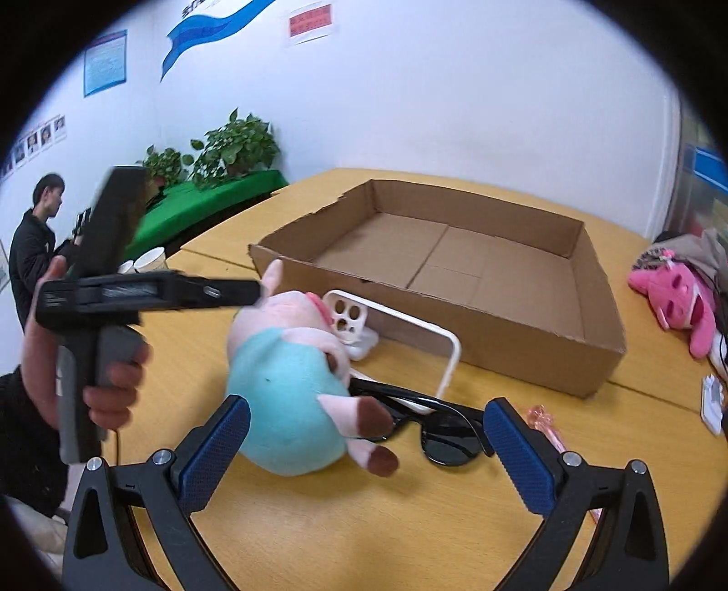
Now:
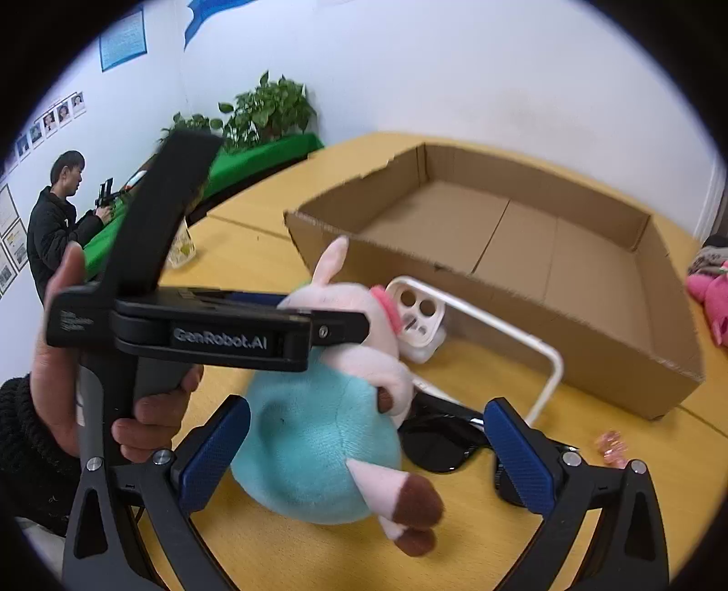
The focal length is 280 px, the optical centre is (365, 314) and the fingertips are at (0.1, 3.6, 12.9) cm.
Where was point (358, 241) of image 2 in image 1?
[303, 266]
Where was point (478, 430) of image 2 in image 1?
[405, 406]
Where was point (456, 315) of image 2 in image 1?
[382, 318]
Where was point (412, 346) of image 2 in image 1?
[347, 345]
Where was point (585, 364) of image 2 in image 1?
[510, 353]
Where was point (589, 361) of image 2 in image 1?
[514, 350]
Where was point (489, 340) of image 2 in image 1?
[415, 339]
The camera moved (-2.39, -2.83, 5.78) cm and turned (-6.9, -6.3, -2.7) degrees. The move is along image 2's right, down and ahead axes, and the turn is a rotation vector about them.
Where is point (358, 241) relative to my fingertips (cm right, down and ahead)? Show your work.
Match in image 1: (303, 266)
Lens distortion: too large to triangulate
Depth ≈ 22.3 cm
Right of the camera ≈ -0.6 cm
Down from the camera ≈ -6.0 cm
From the fingertips = (right, down, depth) − fingertips = (-0.6, -6.0, 22.3) − (0.1, 3.6, 12.9) = (-0.7, -9.6, 9.4) cm
Would closing now pinch that exact spot? no
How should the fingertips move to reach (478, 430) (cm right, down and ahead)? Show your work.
Match in image 1: (405, 406)
Lens distortion: too large to triangulate
Depth ≈ 16.8 cm
Right of the camera ≈ 7.7 cm
Down from the camera ≈ 7.9 cm
From the fingertips = (right, down, depth) − fingertips = (7.7, 7.9, 16.8) − (0.1, 3.6, 12.9) = (7.6, 4.3, 3.9) cm
Would closing now pinch that exact spot? no
